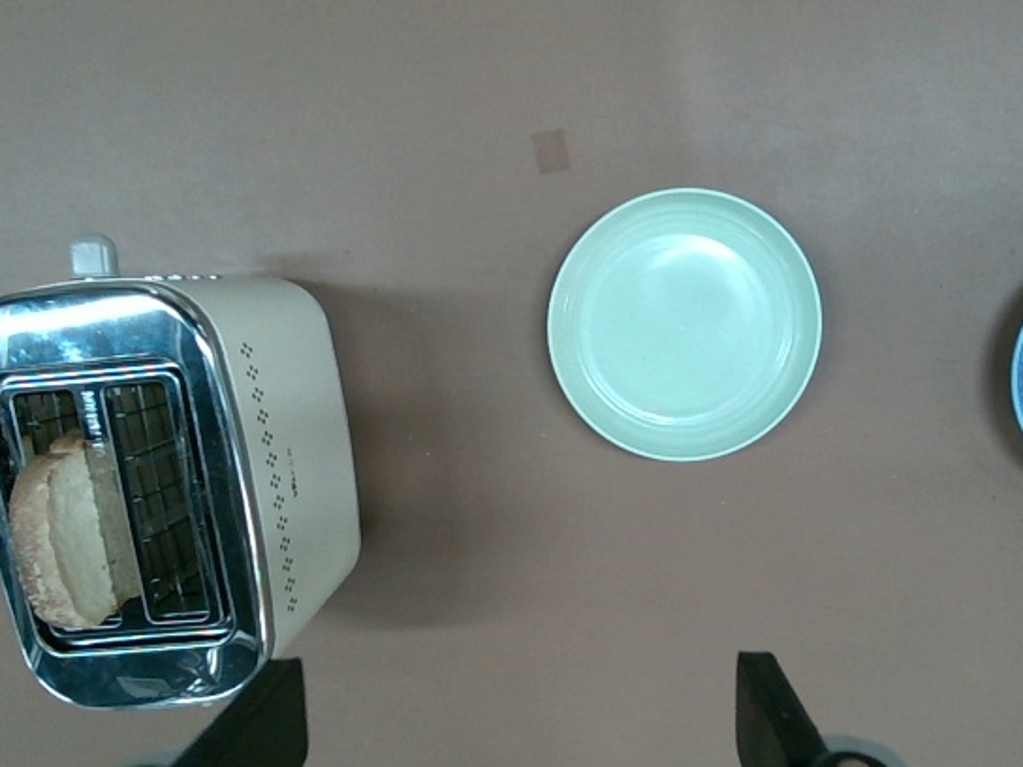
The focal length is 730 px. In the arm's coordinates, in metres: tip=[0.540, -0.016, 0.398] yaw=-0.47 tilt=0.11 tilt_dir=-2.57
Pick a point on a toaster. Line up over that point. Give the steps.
Toaster: at (155, 482)
Going straight down, the gripper lands at: (586, 385)
Error right in the picture ~ -0.248 m
Error up in the picture ~ -0.031 m
Picture right, in the arm's axes = (cos(yaw), sin(yaw)) = (cos(-0.47), sin(-0.47)) = (0.892, -0.453)
Picture up, in the arm's axes = (-sin(yaw), cos(yaw)) = (0.453, 0.892)
Move = error right * picture right + error up * picture up = -0.248 * (0.892, -0.453) + (-0.031) * (0.453, 0.892) = (-0.235, 0.085) m
New position = tip + move = (0.540, -0.016) + (-0.235, 0.085) = (0.305, 0.069) m
Length of the move = sqrt((-0.235)**2 + 0.085**2) = 0.250 m
Lined up to begin with (within 0.02 m)? 0.250 >= 0.02, so no
